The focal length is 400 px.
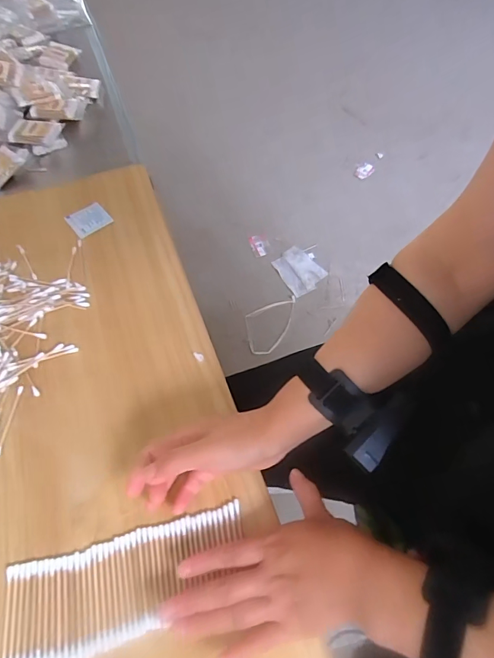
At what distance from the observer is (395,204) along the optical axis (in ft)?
4.34

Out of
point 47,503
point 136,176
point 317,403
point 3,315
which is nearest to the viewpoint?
point 317,403

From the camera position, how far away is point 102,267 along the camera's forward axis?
1.762 ft

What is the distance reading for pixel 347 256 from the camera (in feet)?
4.01

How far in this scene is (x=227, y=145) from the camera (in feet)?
4.69

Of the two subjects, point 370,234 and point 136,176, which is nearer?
point 136,176

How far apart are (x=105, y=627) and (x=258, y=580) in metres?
0.12

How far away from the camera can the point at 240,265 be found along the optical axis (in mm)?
1191

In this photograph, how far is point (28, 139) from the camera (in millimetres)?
727

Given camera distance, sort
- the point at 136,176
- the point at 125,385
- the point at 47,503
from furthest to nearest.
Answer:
the point at 136,176, the point at 125,385, the point at 47,503

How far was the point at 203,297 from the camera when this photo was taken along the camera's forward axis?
111.0cm

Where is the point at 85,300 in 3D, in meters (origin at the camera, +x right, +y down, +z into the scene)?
(-0.191, -0.037, 0.503)

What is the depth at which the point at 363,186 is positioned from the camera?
1356 mm

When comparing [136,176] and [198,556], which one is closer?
[198,556]

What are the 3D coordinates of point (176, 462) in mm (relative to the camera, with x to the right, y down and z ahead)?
(-52, 101, 326)

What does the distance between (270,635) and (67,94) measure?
0.92 metres

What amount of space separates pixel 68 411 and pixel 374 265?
1.00m

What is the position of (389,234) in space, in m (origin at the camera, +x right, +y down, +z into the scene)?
(0.483, -0.320, 1.286)

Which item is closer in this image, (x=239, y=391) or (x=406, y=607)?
(x=406, y=607)

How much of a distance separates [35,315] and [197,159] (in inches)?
44.29

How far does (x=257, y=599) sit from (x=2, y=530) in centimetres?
23.5

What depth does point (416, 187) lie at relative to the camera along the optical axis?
1.35 metres

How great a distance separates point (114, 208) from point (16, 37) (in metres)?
0.76
